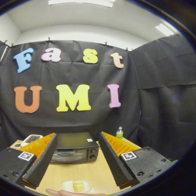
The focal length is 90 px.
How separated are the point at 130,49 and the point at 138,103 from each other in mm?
1166

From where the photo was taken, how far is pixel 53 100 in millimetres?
779

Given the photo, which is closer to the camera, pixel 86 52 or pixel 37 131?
pixel 37 131

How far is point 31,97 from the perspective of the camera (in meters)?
0.69

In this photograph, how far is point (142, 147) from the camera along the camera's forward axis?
38.35 inches

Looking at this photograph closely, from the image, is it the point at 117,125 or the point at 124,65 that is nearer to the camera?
the point at 117,125

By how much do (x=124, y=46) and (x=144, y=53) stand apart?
0.48 metres

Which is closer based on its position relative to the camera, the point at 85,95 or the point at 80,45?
the point at 85,95

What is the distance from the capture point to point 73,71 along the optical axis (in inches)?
36.86

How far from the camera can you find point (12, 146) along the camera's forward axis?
1.246 feet

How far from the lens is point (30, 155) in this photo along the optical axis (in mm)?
49

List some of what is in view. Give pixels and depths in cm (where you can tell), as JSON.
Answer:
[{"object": "green-labelled bottle", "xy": [119, 133], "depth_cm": 67.4}, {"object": "black toaster oven", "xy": [74, 148], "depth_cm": 38.3}, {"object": "small white plate", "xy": [77, 186]}, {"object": "wooden table", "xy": [79, 171]}]

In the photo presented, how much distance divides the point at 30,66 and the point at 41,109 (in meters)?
0.58

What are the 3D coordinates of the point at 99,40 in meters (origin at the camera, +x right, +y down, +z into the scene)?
(0.088, -1.096, 1.177)

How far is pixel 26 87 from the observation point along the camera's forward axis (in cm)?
68.2

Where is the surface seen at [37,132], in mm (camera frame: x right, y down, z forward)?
(-561, 383, 646)

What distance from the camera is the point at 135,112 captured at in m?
1.12

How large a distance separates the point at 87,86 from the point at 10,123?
0.98 m
